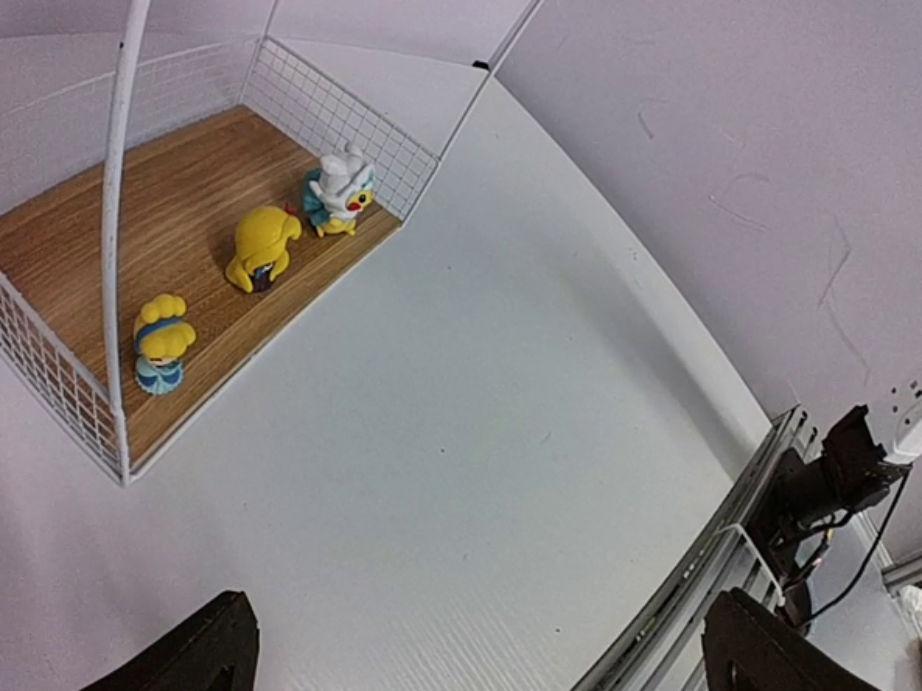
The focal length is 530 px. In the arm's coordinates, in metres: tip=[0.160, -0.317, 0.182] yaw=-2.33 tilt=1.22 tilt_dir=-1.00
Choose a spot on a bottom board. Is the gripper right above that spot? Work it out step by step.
Bottom board: pixel (164, 218)
Where the gripper would land: (278, 676)
Offset right in the picture ≈ -0.145 m
Offset up in the picture ≈ 0.244 m
Picture right, in the arm's axes = (cos(yaw), sin(yaw)) = (cos(-2.33), sin(-2.33)) = (-0.688, -0.725)
Picture up, in the arm's axes = (-sin(yaw), cos(yaw)) = (0.725, -0.688)
Move = offset right * picture right + offset up * picture up = -0.145 * (-0.688, -0.725) + 0.244 * (0.725, -0.688) = (0.277, -0.063) m
Target = tip + move = (0.160, -0.317) + (0.277, -0.063) = (0.437, -0.380) m
Distance to move = sqrt(0.277^2 + (-0.063)^2) = 0.284 m
Lined up (within 0.02 m)? 0.284 >= 0.02, so no
